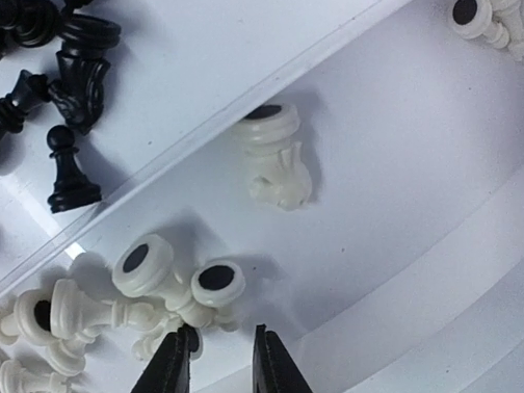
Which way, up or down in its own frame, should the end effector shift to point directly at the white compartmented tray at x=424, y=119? up
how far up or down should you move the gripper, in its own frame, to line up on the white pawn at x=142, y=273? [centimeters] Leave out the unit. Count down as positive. -2.2
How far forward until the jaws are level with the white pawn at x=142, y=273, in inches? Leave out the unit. 0.3
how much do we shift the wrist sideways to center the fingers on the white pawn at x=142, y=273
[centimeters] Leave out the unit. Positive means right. -2.1
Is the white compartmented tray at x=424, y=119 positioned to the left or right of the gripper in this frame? right
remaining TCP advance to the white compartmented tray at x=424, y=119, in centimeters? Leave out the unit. 3.3
